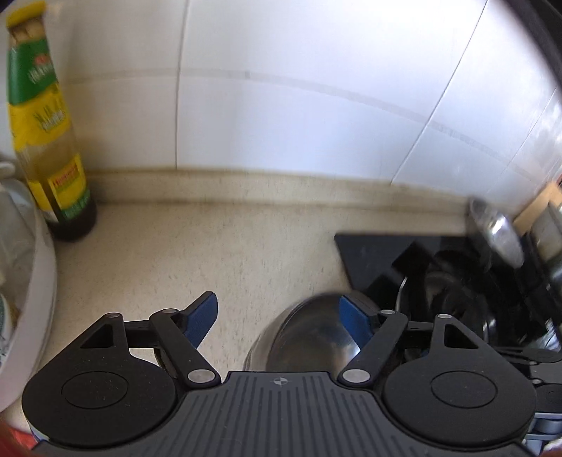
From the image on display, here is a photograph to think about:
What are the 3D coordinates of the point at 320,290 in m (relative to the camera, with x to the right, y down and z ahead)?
(0.046, 0.060, 0.294)

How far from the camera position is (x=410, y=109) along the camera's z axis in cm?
29.1

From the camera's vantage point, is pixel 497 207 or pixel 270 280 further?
pixel 497 207

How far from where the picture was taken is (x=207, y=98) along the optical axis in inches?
9.57

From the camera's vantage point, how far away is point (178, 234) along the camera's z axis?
29.7 cm

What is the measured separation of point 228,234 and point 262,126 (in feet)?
0.441

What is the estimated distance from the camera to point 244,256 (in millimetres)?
301

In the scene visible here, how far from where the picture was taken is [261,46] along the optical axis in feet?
0.681

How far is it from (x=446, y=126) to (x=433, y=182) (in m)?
0.126

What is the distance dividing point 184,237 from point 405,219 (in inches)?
13.98

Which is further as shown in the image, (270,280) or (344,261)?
(344,261)

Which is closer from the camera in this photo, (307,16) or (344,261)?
(307,16)

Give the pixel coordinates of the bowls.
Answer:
(309, 337)

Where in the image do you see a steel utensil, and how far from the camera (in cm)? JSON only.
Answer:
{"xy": [495, 232], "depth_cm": 44.0}

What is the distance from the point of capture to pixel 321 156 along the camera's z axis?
13.25 inches

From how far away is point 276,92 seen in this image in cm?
25.4

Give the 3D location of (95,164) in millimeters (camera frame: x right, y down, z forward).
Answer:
(-233, -92, 263)

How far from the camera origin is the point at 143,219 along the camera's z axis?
29.6 centimetres

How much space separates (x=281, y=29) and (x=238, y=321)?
0.960 feet
